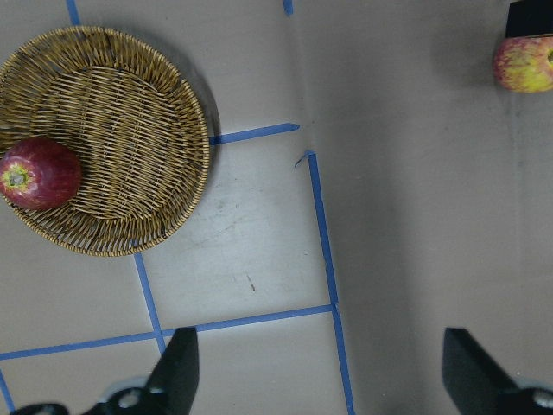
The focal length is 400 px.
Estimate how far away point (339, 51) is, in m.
0.45
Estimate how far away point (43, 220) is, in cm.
47.2
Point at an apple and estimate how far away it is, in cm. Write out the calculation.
Pixel: (39, 168)
Edge pixels: (40, 137), (40, 209)
Apparent span = 209 − 137 = 72 px
Actual span ≈ 7.6 cm
Depth = focal length × actual span ÷ apparent span = 400 × 7.6 ÷ 72 = 42.2 cm
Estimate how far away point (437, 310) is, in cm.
52.9
